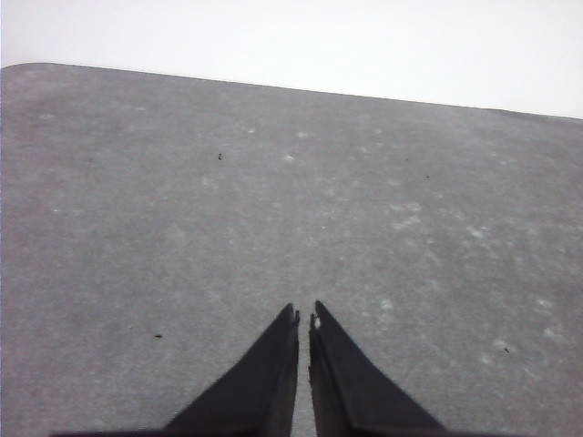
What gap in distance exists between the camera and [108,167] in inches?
16.05

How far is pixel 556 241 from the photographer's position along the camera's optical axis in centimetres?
39.2

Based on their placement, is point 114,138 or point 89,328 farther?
point 114,138

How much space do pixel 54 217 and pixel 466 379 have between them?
323 mm

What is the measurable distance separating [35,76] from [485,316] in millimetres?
666

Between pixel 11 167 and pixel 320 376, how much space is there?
1.340ft

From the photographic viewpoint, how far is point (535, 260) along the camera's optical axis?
1.191 ft

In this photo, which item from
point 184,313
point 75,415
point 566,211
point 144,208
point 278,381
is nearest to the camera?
point 278,381

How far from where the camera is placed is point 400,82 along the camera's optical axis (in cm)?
70.7

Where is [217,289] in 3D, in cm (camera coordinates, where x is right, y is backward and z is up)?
(-6.0, -28.7, -4.9)

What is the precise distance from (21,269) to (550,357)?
0.36 meters

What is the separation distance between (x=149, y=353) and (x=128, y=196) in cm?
17.7

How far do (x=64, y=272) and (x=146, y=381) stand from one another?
0.11 meters

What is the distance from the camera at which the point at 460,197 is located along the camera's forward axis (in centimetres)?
44.7

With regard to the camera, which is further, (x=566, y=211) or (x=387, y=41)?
(x=387, y=41)

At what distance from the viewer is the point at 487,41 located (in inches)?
26.61

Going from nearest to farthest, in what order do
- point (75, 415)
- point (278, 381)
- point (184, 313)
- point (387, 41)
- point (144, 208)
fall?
1. point (278, 381)
2. point (75, 415)
3. point (184, 313)
4. point (144, 208)
5. point (387, 41)

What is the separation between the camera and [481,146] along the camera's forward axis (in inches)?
22.97

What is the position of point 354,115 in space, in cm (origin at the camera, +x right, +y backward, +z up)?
(7.9, -63.2, 15.7)

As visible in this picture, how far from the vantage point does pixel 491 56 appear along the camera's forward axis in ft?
2.26

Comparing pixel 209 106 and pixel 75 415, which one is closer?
pixel 75 415

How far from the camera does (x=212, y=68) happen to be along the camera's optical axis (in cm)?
68.1

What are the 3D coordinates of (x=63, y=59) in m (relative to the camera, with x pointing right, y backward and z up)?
(-0.381, -0.660, 0.252)
